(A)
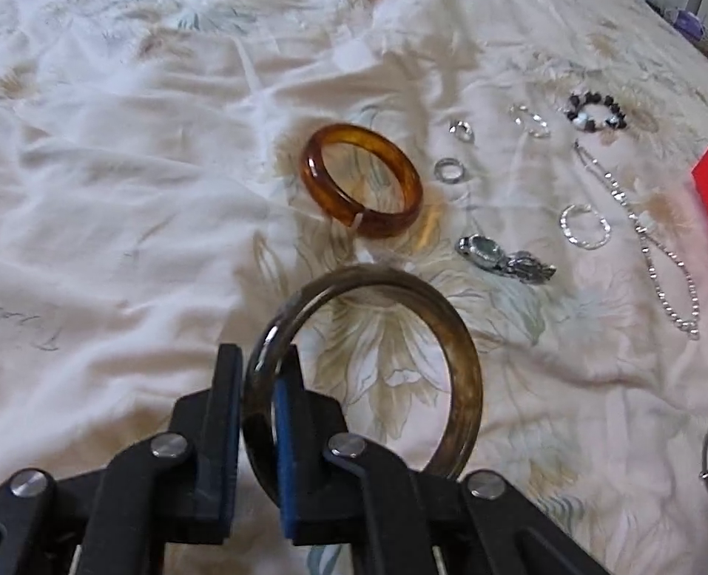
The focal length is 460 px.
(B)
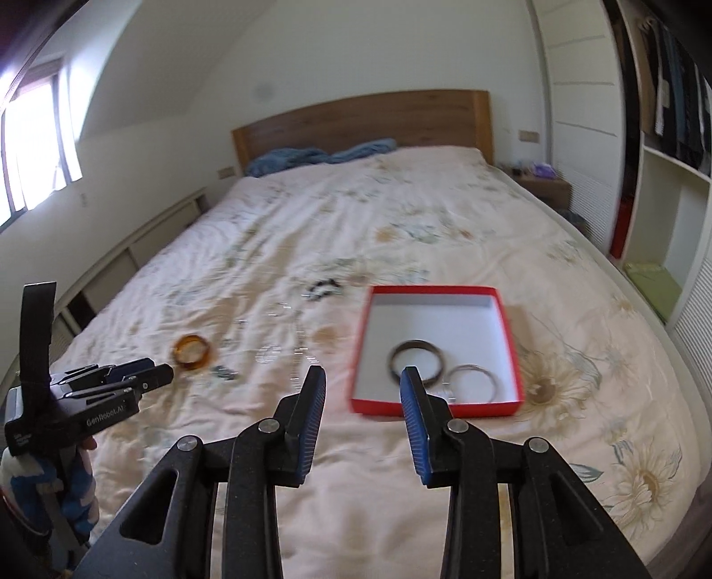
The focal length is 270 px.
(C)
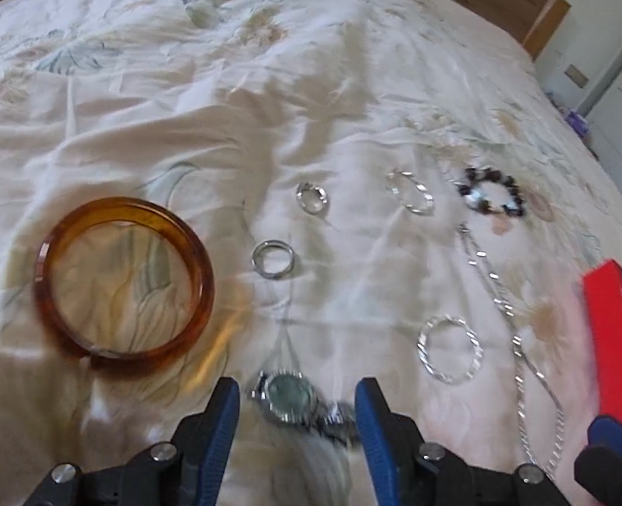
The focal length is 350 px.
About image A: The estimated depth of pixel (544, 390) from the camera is 212 mm.
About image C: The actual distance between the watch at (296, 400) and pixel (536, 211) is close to 299 mm.
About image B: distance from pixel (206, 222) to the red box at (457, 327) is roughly 1357 mm
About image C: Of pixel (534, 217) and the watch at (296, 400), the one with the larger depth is pixel (534, 217).
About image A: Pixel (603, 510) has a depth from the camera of 171 mm.
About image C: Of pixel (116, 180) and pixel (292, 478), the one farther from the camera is pixel (116, 180).
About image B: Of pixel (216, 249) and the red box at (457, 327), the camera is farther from pixel (216, 249).
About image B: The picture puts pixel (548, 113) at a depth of 1276 mm.
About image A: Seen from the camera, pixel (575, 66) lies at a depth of 439 mm.
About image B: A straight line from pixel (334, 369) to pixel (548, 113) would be 2201 mm long.
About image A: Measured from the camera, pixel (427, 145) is 306 mm away.
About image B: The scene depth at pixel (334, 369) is 385 mm.
